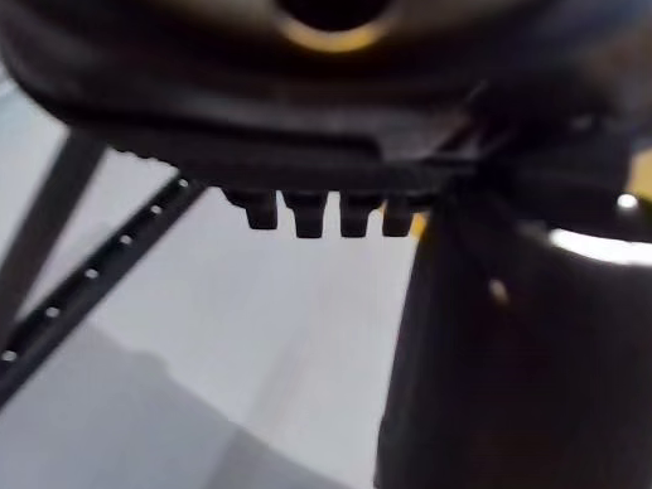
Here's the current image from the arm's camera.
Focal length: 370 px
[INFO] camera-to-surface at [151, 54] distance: 4.3 centimeters
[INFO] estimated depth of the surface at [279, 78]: 4.5 centimeters
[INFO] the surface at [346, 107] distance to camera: 4.7 centimeters
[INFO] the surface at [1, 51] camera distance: 4.5 centimeters
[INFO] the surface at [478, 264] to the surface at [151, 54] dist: 4.7 centimeters
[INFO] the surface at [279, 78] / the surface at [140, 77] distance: 1.6 centimeters
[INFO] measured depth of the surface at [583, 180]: 5.0 centimeters
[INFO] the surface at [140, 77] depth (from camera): 4.4 centimeters
